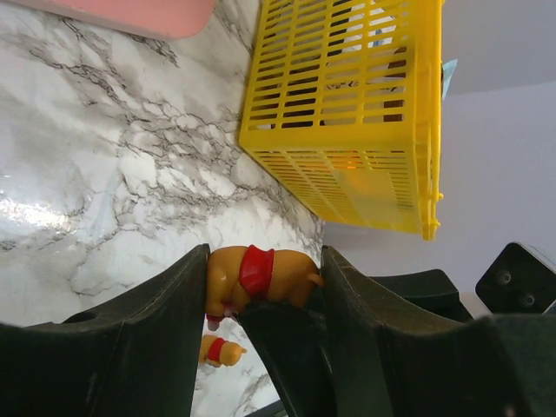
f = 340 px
> Say the depth of the shelf located at (139, 14).
Measured from the camera, the shelf located at (139, 14) is 260 millimeters away.
> Which sits further from the lens, the orange bear figurine located at (228, 278) or the basket located at (347, 130)?
Ranking the basket located at (347, 130) and the orange bear figurine located at (228, 278) by depth, the farther comes out as the basket.
> How far is the surface at (99, 150) from me, looking through this camera?
The camera is separated from the surface at (99, 150) by 263 millimeters.
